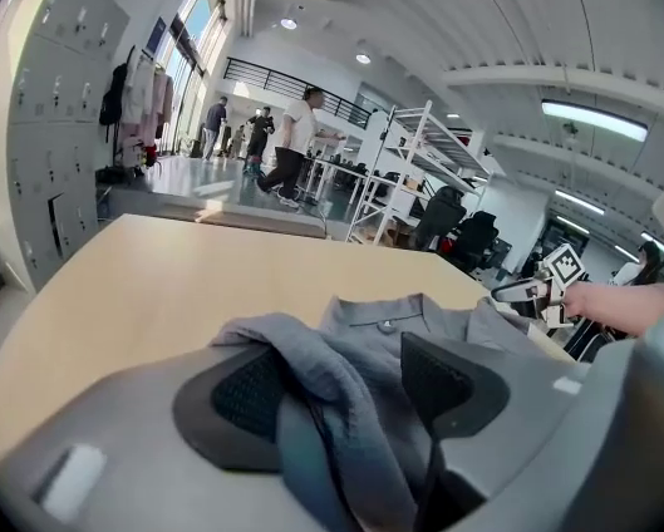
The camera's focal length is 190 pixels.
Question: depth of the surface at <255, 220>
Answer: It's roughly 6.5ft from the lens.

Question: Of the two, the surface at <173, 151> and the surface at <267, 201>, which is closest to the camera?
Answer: The surface at <267, 201>.

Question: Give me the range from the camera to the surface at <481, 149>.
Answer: Close to 8.4ft.

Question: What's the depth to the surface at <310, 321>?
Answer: 0.8ft.

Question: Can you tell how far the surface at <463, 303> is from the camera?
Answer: Roughly 1.4ft.

